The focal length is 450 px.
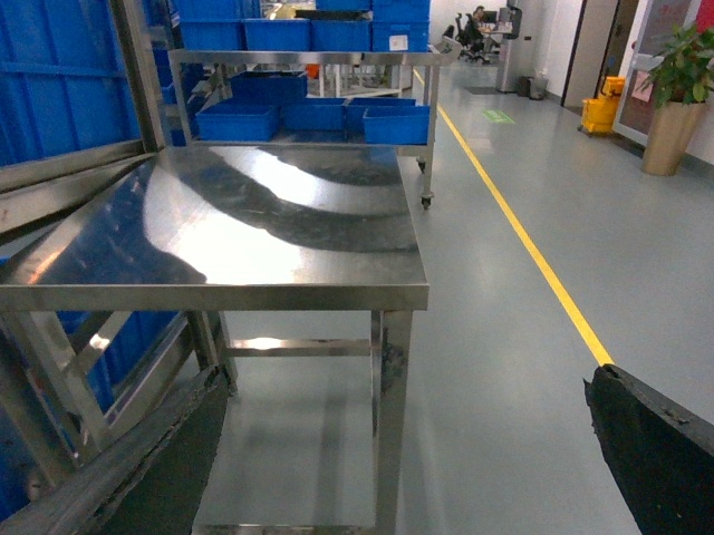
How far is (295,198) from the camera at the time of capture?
2.544ft

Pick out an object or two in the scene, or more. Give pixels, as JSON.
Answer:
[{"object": "potted plant", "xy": [674, 83]}, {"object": "yellow mop bucket", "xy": [602, 106]}, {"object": "wheeled steel cart", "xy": [324, 58]}]

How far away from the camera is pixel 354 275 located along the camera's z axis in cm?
54.8

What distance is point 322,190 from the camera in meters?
0.816

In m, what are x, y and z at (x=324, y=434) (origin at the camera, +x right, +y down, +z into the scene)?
(-0.117, 0.456, 1.305)

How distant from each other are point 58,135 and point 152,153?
0.220 metres

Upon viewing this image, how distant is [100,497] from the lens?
0.208 feet

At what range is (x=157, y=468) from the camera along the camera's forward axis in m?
0.072

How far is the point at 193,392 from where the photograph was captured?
0.087 m

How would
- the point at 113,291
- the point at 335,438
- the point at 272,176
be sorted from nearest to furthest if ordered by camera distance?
the point at 113,291, the point at 272,176, the point at 335,438

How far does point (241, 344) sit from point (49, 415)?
0.684 metres

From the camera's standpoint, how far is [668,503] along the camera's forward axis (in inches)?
3.06

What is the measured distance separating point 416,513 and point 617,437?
114.4cm

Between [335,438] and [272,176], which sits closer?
[272,176]

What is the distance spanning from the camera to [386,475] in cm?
74.1

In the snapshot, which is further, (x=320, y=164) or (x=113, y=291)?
(x=320, y=164)

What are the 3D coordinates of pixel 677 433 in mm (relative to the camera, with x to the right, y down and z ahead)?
(54, 27, 77)
